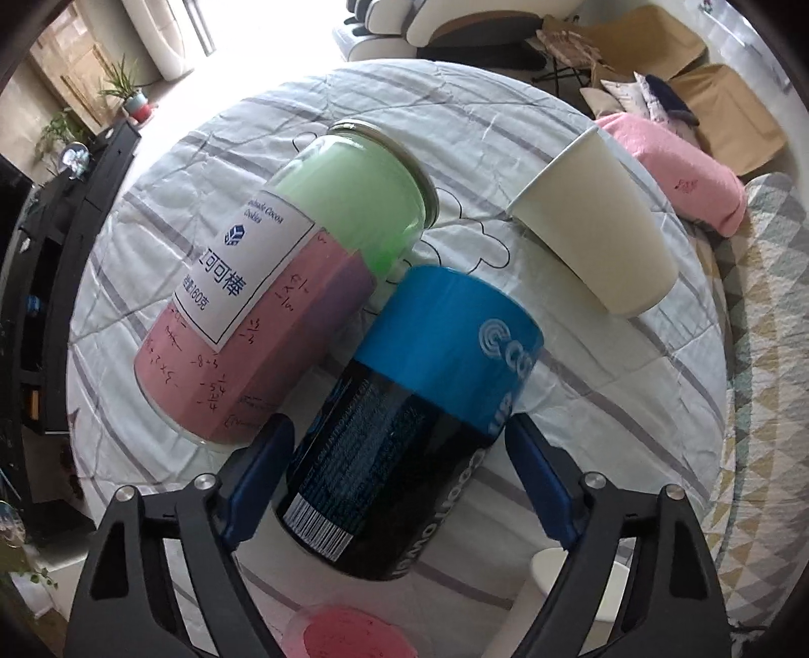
<question>would the glossy blue-and-black can be more than 10 centimeters across
(Y/N)</question>
<answer>N.</answer>
